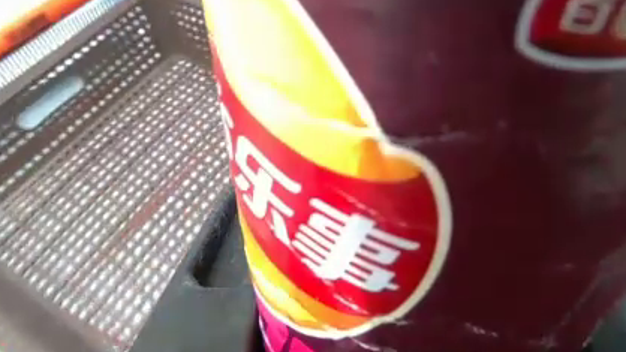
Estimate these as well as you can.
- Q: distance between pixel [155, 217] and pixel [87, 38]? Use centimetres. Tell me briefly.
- Somewhere around 21.3 centimeters.
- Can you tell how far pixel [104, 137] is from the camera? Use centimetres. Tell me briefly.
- Estimated at 51.8 centimeters.
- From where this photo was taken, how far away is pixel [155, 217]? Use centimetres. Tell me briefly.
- The camera is 46.1 centimeters from pixel [155, 217].
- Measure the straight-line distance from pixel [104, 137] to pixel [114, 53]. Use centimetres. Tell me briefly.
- I'd say 9.7 centimeters.
